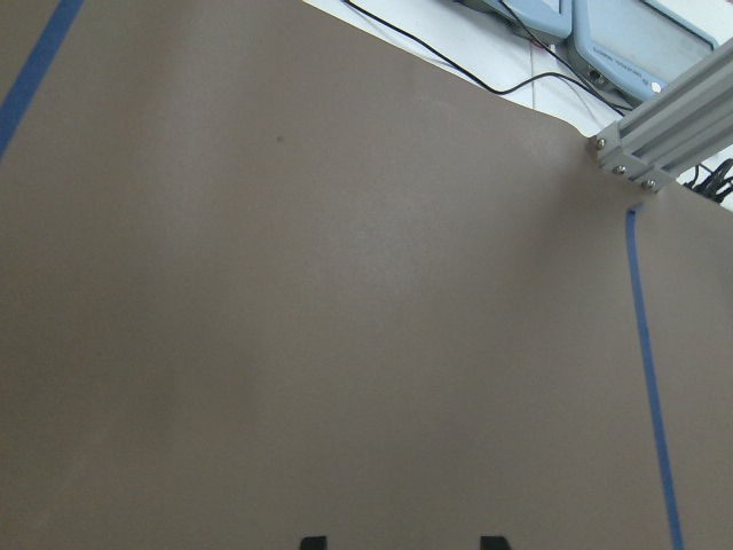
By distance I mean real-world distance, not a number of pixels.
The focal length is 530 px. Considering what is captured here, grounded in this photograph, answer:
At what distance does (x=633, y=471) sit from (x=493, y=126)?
248 millimetres

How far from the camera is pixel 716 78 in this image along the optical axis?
0.34 metres

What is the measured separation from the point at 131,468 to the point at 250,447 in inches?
1.88

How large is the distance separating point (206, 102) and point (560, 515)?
0.963 ft

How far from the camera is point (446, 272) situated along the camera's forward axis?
318 millimetres

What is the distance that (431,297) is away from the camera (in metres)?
0.31

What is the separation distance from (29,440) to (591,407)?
0.29 meters

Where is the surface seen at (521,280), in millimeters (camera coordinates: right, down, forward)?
(100, 1, 343)

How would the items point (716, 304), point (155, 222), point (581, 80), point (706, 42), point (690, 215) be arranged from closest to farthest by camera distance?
1. point (155, 222)
2. point (716, 304)
3. point (690, 215)
4. point (581, 80)
5. point (706, 42)

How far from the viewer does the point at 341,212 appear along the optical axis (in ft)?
0.99

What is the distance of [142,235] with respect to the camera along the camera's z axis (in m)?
0.25

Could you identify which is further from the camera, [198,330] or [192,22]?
[192,22]

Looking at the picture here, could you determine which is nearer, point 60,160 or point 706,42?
point 60,160

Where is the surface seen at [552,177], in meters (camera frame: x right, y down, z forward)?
(0.138, -0.075, 0.397)

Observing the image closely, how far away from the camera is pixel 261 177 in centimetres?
28.7

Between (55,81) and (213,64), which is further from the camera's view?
(213,64)

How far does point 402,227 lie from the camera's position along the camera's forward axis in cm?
31.7

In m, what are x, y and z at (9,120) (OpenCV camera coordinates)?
(-0.162, -0.071, 0.240)

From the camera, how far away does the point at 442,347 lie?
296mm

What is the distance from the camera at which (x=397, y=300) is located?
295 millimetres

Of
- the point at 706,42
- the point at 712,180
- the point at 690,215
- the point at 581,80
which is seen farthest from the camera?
the point at 706,42

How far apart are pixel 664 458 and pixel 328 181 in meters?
0.27

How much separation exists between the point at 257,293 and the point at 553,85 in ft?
1.71
